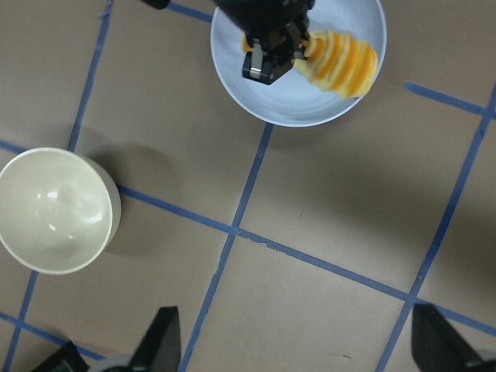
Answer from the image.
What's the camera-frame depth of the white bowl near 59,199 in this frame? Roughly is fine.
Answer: 50 centimeters
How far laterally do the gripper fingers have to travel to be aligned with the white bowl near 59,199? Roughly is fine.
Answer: 28 centimeters left
